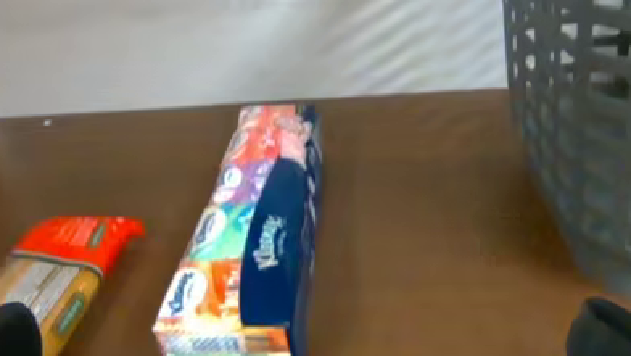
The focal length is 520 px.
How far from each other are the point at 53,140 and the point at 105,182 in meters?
0.151

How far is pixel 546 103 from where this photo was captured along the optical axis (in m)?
0.347

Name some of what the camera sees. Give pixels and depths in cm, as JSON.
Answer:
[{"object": "tissue pack", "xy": [251, 250], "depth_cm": 30.9}, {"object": "orange pasta packet", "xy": [42, 282], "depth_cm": 34.6}]

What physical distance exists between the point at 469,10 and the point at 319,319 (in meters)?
0.387

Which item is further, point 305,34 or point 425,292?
point 305,34

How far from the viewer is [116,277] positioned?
39.2 cm

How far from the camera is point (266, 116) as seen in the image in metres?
0.454

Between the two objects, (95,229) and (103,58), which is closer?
(95,229)

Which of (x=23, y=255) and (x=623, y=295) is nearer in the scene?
(x=623, y=295)

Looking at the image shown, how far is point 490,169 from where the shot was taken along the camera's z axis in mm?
456

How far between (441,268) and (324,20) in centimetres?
33.3

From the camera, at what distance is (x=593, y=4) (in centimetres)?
25.3

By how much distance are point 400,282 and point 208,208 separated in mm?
138

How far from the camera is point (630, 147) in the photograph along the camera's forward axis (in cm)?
27.0

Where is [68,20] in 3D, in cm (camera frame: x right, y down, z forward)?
(-29.4, -18.8, 60.9)

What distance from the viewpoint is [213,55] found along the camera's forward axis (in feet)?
2.020

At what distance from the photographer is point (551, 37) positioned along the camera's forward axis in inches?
12.23

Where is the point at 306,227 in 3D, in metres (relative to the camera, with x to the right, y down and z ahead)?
(-0.006, 0.033, 0.360)
